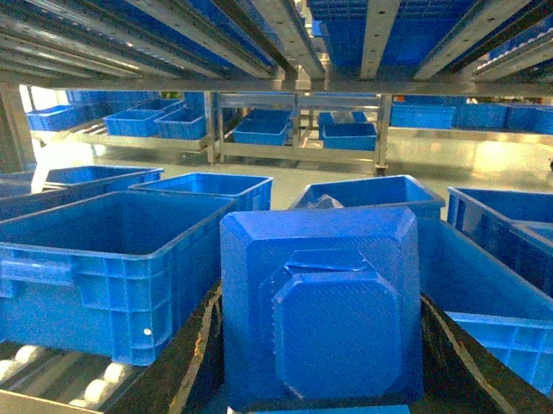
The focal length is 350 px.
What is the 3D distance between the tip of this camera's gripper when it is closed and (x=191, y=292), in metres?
0.529

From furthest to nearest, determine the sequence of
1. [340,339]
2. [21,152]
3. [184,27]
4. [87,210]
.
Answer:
[21,152], [87,210], [184,27], [340,339]

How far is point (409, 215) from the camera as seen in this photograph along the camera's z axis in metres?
0.079

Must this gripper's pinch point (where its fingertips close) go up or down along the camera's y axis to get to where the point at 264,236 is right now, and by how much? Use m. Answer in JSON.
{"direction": "up", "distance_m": 0.018}

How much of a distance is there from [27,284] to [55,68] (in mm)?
906

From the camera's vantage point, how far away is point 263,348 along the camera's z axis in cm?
6.9

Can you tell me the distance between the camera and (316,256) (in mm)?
69

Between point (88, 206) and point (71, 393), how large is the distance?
420 mm

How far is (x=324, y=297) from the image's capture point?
0.066 m

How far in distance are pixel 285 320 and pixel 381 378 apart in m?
0.024

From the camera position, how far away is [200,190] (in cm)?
130.5

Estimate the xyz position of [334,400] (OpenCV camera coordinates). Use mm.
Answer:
(10, 37, 70)

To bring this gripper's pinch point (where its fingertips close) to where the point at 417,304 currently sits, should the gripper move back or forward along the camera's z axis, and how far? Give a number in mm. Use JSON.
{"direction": "back", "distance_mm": 29}

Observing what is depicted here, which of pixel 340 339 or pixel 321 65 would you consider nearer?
pixel 340 339

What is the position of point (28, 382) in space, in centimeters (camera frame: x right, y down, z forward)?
(-36.8, 24.3, 50.0)

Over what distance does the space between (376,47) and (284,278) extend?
0.719 metres

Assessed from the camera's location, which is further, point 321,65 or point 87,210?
point 321,65

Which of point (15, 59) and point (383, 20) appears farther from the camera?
point (15, 59)

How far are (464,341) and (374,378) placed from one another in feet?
0.062

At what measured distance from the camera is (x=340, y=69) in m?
1.061

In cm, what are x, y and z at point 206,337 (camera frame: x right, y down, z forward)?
(-1.4, 2.2, 6.3)

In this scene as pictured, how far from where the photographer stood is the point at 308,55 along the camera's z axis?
0.774 meters

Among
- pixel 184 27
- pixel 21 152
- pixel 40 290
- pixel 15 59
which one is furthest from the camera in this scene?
pixel 21 152

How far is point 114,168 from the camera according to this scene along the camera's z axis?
1.405m

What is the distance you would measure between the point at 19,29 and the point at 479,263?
2.942 feet

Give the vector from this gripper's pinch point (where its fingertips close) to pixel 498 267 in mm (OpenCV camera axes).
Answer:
(285, 51, 377)

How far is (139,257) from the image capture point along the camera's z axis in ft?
1.469
